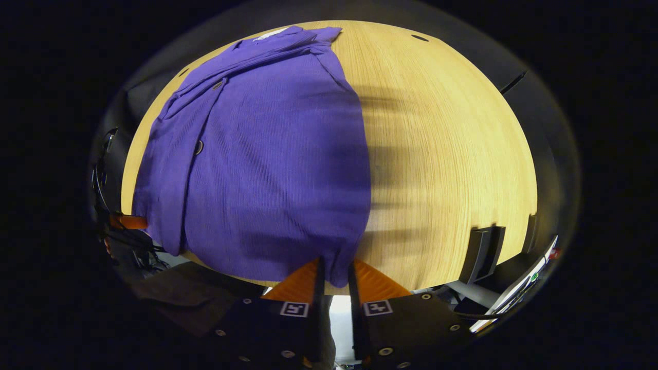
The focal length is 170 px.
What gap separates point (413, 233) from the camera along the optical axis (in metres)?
0.128

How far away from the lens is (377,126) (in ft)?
0.467

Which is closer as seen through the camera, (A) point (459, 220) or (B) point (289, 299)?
(B) point (289, 299)

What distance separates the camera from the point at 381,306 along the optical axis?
0.200 ft

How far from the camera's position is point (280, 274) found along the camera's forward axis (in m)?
0.128

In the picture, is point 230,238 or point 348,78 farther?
point 348,78

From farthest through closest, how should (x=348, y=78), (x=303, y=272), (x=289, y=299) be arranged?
1. (x=348, y=78)
2. (x=303, y=272)
3. (x=289, y=299)

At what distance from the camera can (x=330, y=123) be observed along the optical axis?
0.454ft

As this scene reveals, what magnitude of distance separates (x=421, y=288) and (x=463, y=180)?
13.4cm

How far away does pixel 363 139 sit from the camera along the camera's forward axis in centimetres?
13.7

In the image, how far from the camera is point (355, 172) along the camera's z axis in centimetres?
13.3

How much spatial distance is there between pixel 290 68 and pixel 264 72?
0.037 meters

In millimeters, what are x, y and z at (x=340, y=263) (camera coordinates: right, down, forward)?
(9, 70, 126)

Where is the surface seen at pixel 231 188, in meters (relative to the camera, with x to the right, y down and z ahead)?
(-0.090, -0.001, 0.132)

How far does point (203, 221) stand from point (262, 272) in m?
0.083

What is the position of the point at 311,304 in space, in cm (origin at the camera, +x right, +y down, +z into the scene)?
(-1.0, 7.2, 7.1)

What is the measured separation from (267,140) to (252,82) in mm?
118

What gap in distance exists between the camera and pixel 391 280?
9.4 centimetres

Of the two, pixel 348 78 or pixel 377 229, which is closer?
pixel 377 229

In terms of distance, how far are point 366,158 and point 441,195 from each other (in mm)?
82

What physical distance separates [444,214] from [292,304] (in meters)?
0.148

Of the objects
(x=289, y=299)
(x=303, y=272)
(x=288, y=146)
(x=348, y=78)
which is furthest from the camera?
(x=348, y=78)

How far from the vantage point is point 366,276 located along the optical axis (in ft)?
0.336
